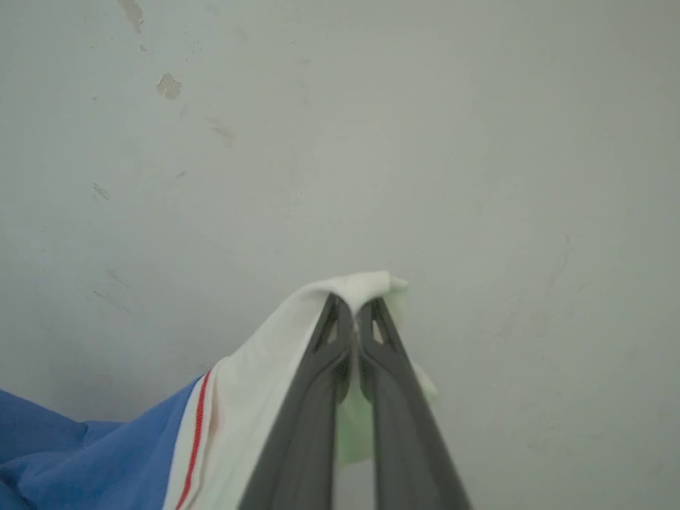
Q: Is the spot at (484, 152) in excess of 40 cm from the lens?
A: No
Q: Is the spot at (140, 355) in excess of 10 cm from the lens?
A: Yes
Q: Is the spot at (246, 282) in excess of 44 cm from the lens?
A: No
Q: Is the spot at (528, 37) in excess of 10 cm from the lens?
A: Yes
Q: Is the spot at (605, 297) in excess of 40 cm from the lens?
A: No
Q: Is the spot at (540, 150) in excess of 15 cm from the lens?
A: Yes
